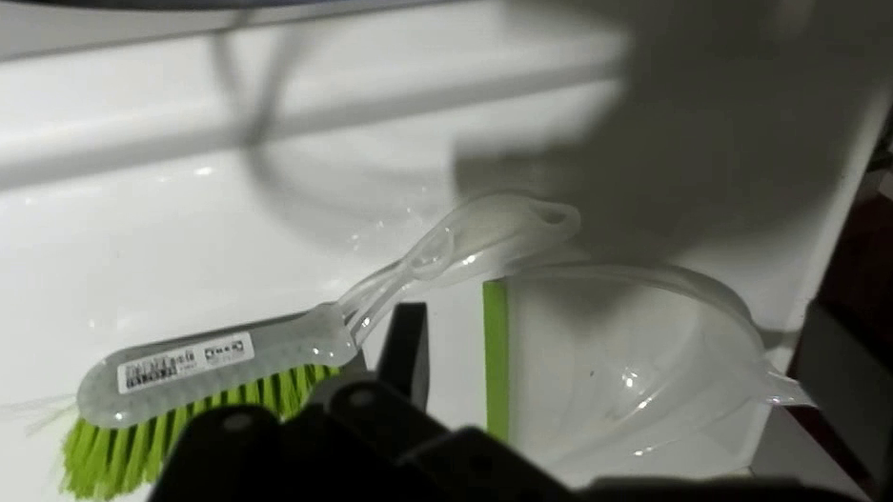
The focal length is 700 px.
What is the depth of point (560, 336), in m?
0.462
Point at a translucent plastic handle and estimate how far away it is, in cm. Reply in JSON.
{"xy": [506, 224], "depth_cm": 35.7}
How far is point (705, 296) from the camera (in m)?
0.457
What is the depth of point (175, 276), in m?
0.322
